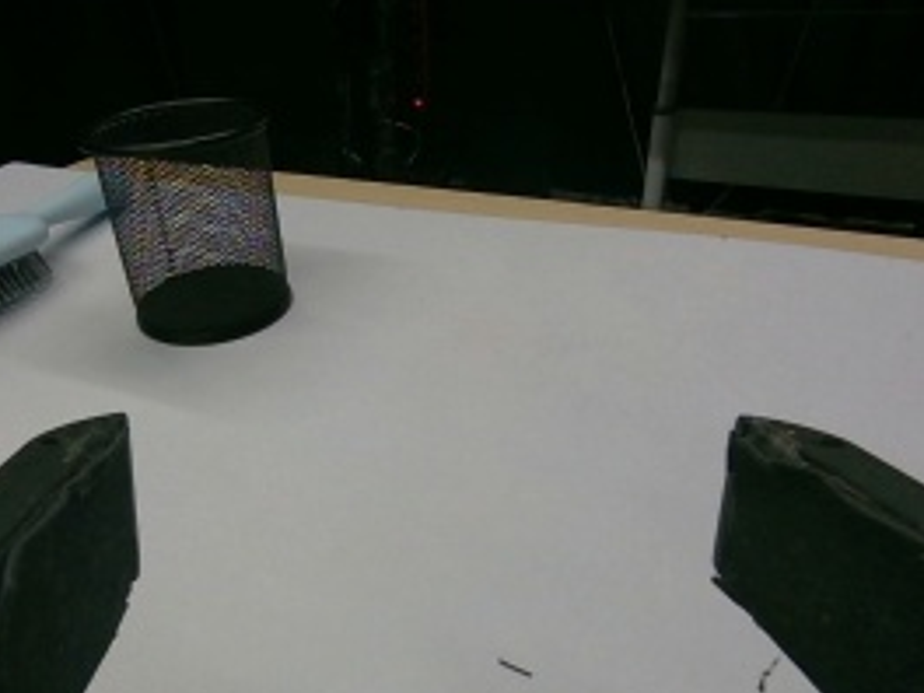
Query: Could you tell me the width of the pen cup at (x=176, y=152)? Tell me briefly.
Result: The real-world width of the pen cup at (x=176, y=152) is close to 0.074 m.
